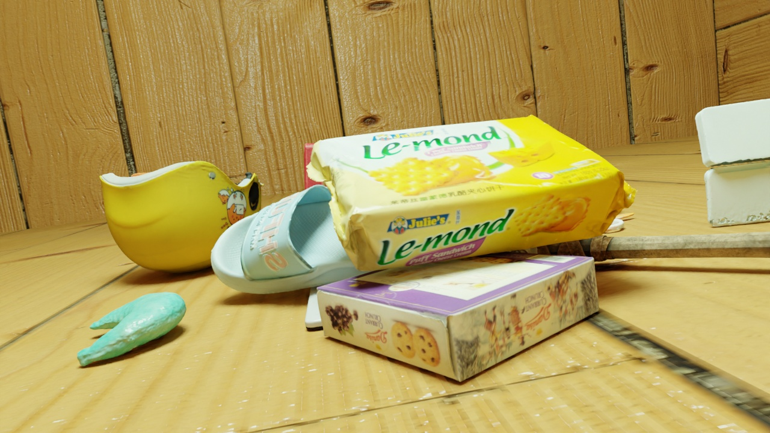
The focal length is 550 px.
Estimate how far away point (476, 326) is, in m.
0.38
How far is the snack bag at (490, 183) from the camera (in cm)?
46.2
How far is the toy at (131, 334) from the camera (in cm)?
47.5
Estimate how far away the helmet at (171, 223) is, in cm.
79.6
